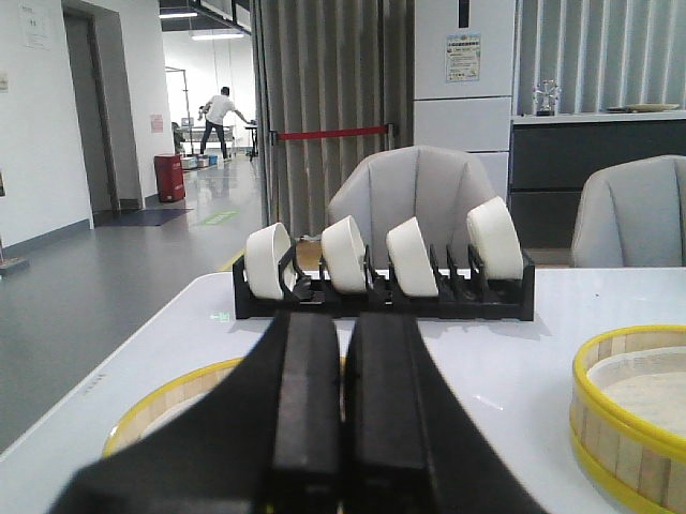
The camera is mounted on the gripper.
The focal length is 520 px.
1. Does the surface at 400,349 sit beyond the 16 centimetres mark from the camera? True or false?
False.
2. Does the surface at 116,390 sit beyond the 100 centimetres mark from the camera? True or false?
False.
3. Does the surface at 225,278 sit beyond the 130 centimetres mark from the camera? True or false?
False.
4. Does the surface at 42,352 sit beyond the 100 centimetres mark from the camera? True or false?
True.
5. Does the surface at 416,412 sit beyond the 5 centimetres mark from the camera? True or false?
True.
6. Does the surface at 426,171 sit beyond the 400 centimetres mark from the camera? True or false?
False.
